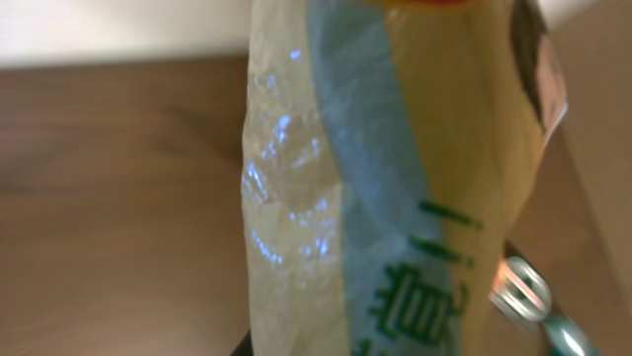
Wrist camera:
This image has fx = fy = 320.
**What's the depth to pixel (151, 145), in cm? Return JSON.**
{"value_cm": 31.5}

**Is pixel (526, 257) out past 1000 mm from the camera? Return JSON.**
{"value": false}

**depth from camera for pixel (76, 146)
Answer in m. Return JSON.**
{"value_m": 0.296}

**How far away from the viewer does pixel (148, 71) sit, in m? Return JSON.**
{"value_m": 0.327}

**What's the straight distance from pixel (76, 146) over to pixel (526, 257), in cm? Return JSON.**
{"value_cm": 53.6}

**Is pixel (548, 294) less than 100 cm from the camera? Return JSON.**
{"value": true}

